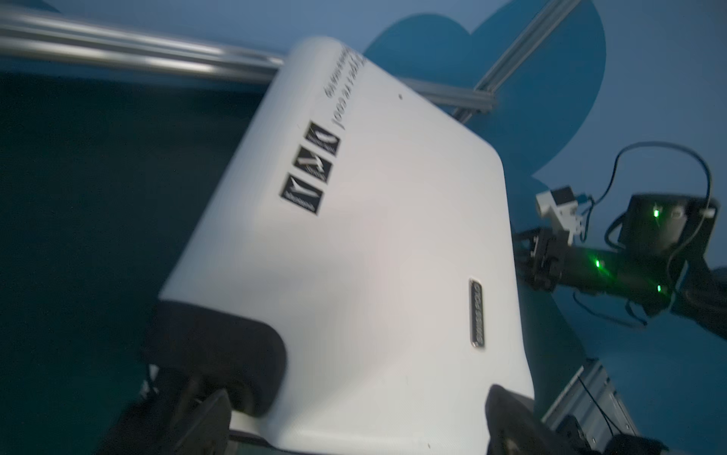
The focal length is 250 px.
The Euclidean distance from the shell seen at (374, 236) to the point at (652, 436) measures 33.7 inches.
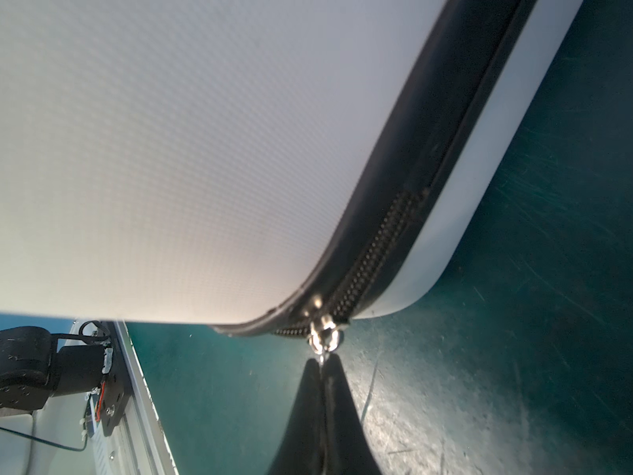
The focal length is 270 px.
The Euclidean distance from the point at (293, 391) to the point at (72, 388) measures 15.3 inches.
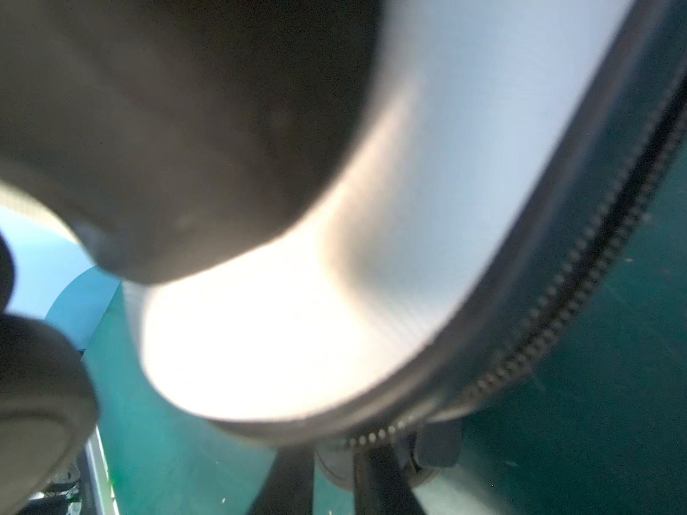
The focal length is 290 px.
The Euclidean distance from the point at (259, 465) to the point at (149, 487) measures 5.7 inches.
